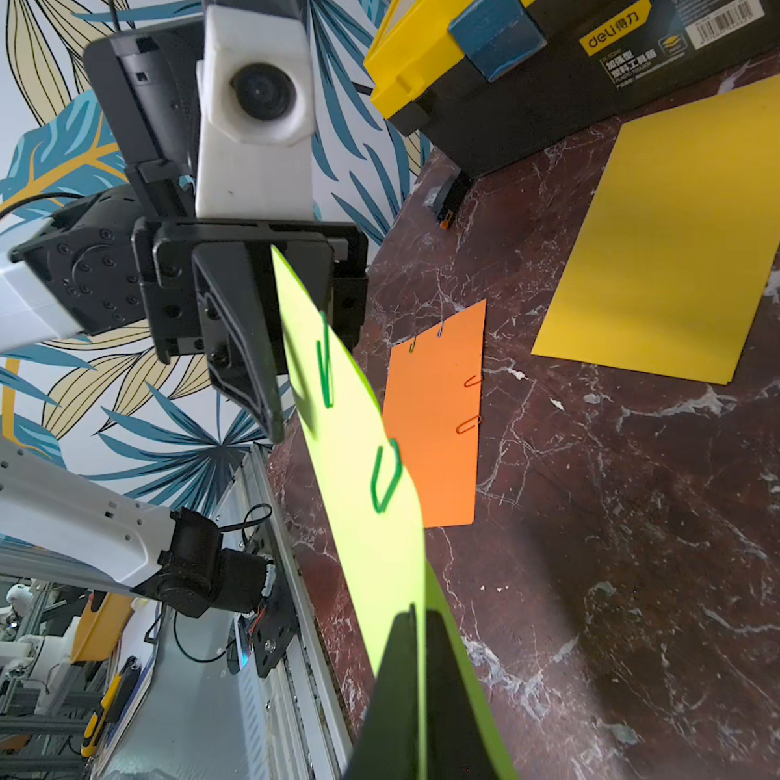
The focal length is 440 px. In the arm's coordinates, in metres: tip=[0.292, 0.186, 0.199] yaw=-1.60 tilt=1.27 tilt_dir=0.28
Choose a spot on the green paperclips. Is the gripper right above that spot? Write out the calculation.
Green paperclips: pixel (385, 476)
Where the gripper would land: (712, 704)
Error right in the image ~ 0.006 m, ignoring height (the point only appears left of the landing spot because of the viewpoint)
Error up in the image ~ 0.027 m
Image right, in the arm's axes = (cos(yaw), sin(yaw)) = (cos(-1.60), sin(-1.60)) = (-0.029, -1.000)
Image up, in the arm's axes = (-sin(yaw), cos(yaw)) = (1.000, -0.029)
Move = error right * image right + error up * image up = 0.006 * (-0.029, -1.000) + 0.027 * (1.000, -0.029) = (0.027, -0.007) m
New position = tip + move = (0.292, 0.186) + (0.027, -0.007) = (0.319, 0.179) m
Length of the move = sqrt(0.027**2 + (-0.007)**2) = 0.028 m
Lined up (within 0.02 m)? 0.028 >= 0.02, so no
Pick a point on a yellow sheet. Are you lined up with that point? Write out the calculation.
Yellow sheet: pixel (679, 223)
Where the gripper would land: (712, 704)
Error right in the image ~ 0.084 m, ignoring height (the point only appears left of the landing spot because of the viewpoint)
Error up in the image ~ 0.258 m
Image right, in the arm's axes = (cos(yaw), sin(yaw)) = (cos(-1.60), sin(-1.60)) = (-0.029, -1.000)
Image up, in the arm's axes = (-sin(yaw), cos(yaw)) = (1.000, -0.029)
Move = error right * image right + error up * image up = 0.084 * (-0.029, -1.000) + 0.258 * (1.000, -0.029) = (0.256, -0.091) m
New position = tip + move = (0.292, 0.186) + (0.256, -0.091) = (0.548, 0.095) m
Length of the move = sqrt(0.256**2 + (-0.091)**2) = 0.272 m
Lined up (within 0.02 m)? 0.272 >= 0.02, so no
